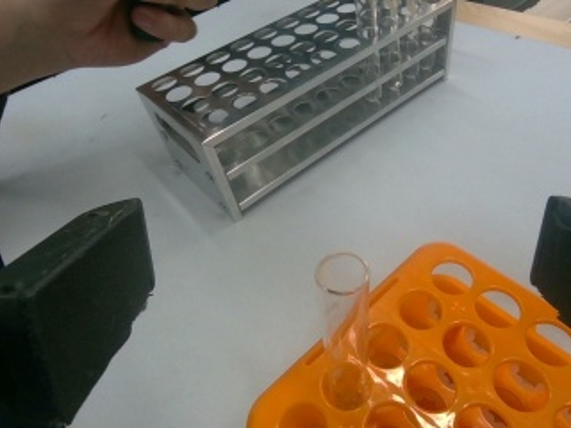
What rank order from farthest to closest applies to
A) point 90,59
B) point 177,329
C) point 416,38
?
point 416,38, point 90,59, point 177,329

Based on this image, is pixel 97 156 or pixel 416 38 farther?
pixel 97 156

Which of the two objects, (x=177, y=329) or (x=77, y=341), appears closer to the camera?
(x=77, y=341)

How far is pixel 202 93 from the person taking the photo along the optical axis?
0.27m

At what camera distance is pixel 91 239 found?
70 millimetres

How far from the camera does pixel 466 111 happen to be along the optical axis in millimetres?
319

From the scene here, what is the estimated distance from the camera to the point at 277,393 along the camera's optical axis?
150mm

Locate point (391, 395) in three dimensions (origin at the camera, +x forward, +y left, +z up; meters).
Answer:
(0.140, -0.039, -0.067)

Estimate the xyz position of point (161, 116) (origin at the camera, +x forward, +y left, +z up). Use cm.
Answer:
(27.7, 8.6, 6.8)

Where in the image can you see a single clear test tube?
(343, 321)

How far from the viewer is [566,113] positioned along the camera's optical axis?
295mm

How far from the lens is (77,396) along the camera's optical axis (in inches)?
2.51

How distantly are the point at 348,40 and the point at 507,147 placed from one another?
14.5cm

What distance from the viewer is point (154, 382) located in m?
0.21

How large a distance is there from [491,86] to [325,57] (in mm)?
171

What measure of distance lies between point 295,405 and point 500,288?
9.9cm

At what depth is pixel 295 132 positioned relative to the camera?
10.75 inches

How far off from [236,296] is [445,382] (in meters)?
0.13
